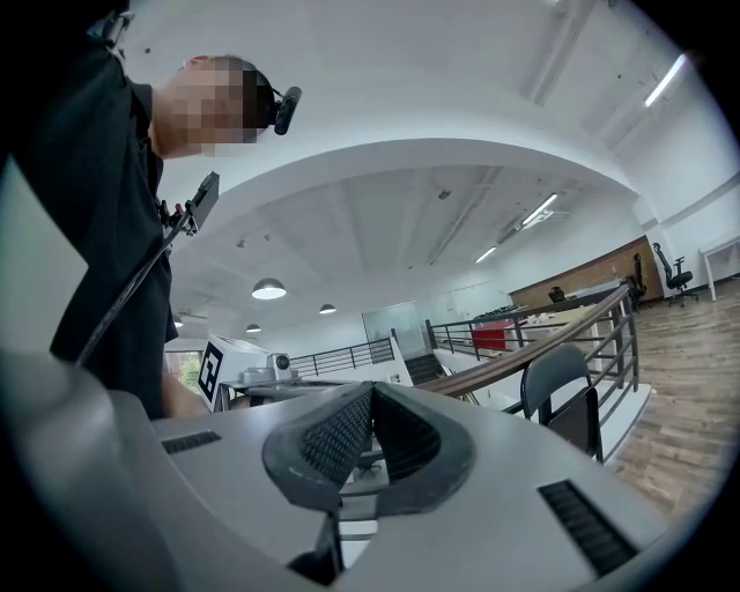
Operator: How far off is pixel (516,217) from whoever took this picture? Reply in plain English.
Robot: I'd say 382 cm.
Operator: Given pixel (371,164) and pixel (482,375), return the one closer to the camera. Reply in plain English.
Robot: Pixel (482,375) sits closer.
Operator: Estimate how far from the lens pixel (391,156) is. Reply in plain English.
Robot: I'd say 86 cm.
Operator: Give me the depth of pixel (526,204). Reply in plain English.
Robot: 324 cm, roughly.
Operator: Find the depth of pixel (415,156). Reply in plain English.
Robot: Around 88 cm.
